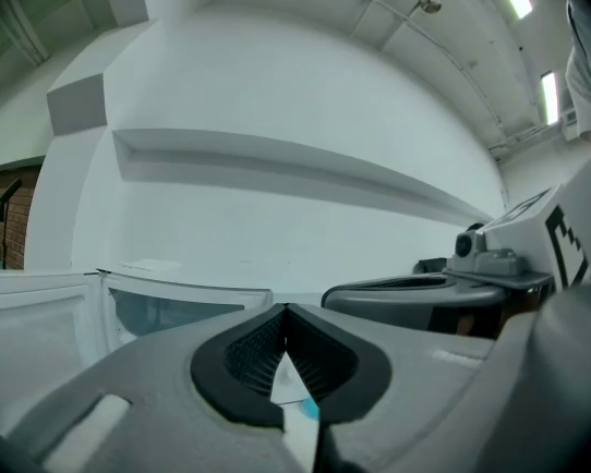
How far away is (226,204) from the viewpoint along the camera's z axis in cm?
61.8

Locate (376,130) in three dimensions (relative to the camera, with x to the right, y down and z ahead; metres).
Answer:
(0.433, -0.551, 0.716)

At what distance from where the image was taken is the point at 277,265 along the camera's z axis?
0.66 meters

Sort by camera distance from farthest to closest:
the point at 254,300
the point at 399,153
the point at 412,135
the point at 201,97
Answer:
the point at 412,135
the point at 399,153
the point at 201,97
the point at 254,300

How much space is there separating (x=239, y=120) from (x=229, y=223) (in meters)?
0.40

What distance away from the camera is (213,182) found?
609 mm

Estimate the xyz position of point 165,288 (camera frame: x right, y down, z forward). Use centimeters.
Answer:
(-23.3, 9.8, 24.4)

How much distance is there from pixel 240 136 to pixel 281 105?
0.785 feet

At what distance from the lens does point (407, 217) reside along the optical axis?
0.91 metres

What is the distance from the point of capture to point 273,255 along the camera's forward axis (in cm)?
65.6

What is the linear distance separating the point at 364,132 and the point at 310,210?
480mm

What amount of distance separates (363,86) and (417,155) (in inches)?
21.54

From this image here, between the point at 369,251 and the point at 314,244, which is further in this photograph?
the point at 369,251

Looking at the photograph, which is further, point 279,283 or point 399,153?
point 399,153

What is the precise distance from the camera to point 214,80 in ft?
1.57

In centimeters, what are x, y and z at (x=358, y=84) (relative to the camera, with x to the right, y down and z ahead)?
(40.1, -93.1, 74.5)

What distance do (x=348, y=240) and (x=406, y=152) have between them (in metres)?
0.63

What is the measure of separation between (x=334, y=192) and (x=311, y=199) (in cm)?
13.2

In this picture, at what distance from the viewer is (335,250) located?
2.430 ft

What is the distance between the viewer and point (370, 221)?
0.82 meters

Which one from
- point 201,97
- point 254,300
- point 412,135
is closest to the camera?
point 254,300

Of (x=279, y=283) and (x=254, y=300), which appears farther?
(x=279, y=283)

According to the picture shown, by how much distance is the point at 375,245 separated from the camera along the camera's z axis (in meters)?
0.81
